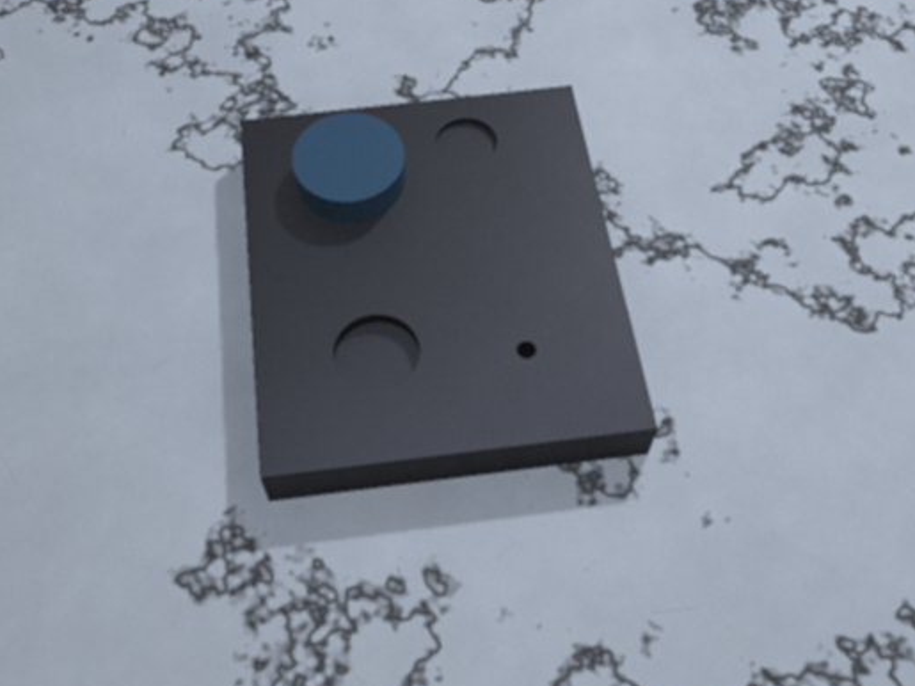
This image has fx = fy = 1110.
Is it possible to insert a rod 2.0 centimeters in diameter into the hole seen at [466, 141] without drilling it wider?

Yes

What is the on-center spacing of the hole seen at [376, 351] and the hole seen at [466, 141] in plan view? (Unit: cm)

12.2 centimeters

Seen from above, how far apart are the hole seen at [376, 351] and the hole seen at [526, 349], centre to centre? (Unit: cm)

6.4 centimeters

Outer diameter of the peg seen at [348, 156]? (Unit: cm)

5.2 centimeters

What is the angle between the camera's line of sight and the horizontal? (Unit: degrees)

61°

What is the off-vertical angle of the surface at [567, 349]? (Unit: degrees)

90°

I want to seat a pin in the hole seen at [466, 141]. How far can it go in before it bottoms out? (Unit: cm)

0.3 centimeters

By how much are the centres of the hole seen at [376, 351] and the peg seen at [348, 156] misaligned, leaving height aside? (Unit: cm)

9.5 centimeters

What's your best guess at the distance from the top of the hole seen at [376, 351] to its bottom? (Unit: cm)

0.7 centimeters

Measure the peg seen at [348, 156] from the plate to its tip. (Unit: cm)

1.6 centimeters

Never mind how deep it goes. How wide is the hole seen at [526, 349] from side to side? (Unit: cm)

0.9 centimeters

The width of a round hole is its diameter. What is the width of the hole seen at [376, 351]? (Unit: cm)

3.8 centimeters

